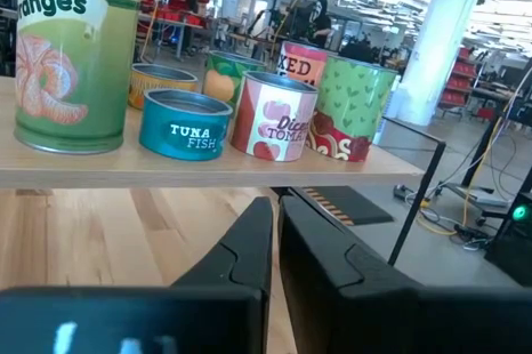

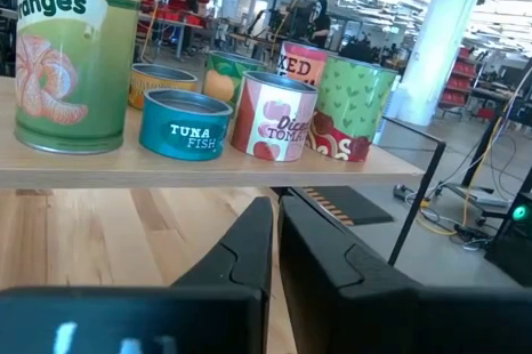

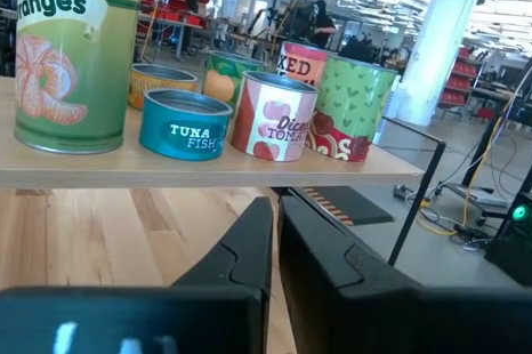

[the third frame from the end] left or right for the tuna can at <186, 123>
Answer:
left
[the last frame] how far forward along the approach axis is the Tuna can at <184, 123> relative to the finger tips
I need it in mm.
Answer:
about 157 mm
